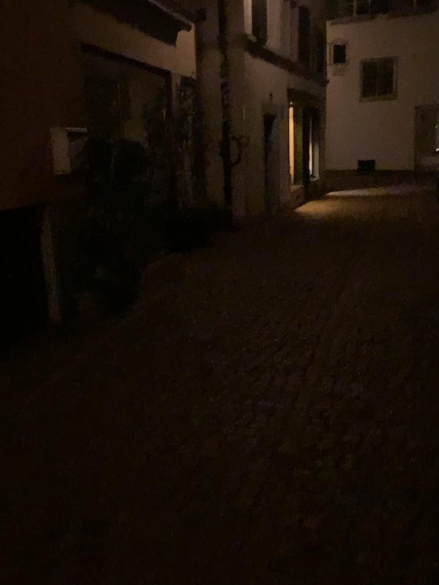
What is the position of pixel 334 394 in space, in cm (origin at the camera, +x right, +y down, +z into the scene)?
(67, 59, 410)

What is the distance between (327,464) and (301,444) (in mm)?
246

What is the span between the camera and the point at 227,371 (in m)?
4.55

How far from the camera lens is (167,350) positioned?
16.3ft

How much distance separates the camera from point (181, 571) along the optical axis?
2.44 meters

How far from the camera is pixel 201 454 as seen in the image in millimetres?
3363

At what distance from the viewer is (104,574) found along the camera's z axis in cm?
242

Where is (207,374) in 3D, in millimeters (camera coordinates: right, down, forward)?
(-75, 522, 4495)

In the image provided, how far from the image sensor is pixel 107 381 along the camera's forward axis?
4.39 metres

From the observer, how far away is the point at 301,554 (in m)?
2.52

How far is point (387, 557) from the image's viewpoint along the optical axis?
8.12ft

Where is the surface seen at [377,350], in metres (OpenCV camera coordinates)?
(1.08, 0.40, 4.86)

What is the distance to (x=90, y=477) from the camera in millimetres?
3126
